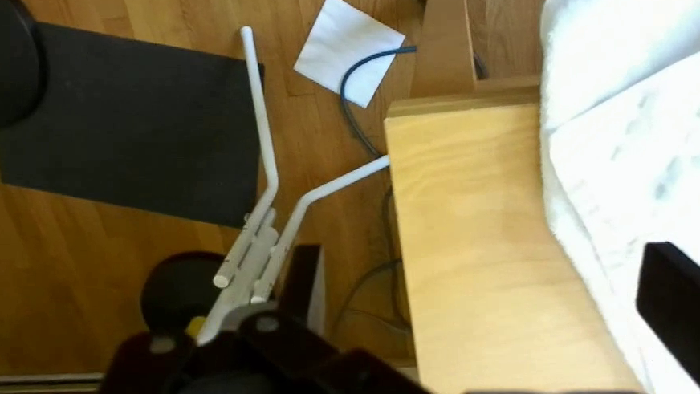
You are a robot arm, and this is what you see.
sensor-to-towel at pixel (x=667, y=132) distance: 360 millimetres
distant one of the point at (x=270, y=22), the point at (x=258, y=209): the point at (x=270, y=22)
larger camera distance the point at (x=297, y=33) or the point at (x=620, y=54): the point at (x=297, y=33)
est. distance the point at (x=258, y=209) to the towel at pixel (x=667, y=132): 699 millimetres
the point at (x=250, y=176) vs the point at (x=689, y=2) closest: the point at (x=689, y=2)
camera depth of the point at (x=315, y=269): 141 millimetres
